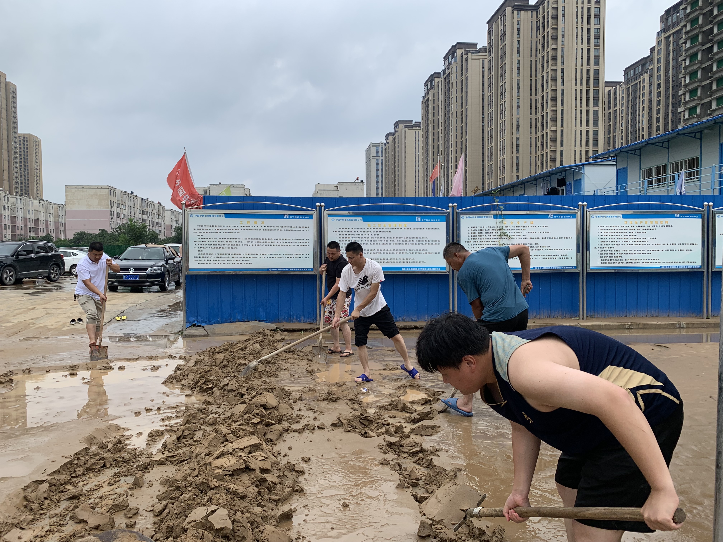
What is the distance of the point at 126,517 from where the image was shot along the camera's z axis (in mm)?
2834

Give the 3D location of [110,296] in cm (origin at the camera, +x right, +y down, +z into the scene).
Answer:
(-779, 78, 1533)

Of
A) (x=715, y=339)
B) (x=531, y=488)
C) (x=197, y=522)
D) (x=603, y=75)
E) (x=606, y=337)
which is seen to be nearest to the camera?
(x=606, y=337)

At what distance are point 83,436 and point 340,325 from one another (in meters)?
4.02

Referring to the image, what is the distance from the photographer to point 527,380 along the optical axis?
1.59 meters

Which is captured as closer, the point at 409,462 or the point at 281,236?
the point at 409,462

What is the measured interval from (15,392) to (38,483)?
2.79m

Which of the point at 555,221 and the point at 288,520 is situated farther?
the point at 555,221

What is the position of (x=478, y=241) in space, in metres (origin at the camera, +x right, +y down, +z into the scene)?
(2.27, -0.58, 9.59)

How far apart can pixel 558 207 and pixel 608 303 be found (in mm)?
2248

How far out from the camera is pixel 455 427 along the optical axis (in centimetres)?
434

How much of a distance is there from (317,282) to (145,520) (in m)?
6.55

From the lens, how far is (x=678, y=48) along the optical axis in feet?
249

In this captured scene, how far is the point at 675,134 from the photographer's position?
936 inches

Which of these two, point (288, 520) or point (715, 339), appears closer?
point (288, 520)

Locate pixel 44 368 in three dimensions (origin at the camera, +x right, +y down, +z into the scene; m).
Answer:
(-4.18, 1.28, 6.50)

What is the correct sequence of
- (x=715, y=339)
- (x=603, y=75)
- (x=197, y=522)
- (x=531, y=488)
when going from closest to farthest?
(x=197, y=522), (x=531, y=488), (x=715, y=339), (x=603, y=75)

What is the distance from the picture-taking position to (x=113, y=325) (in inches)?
399

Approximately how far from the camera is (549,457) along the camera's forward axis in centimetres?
372

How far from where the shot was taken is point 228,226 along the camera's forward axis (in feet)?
29.7

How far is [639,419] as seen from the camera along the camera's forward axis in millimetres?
1475

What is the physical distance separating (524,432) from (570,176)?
32142 mm

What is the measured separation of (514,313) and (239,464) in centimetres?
270
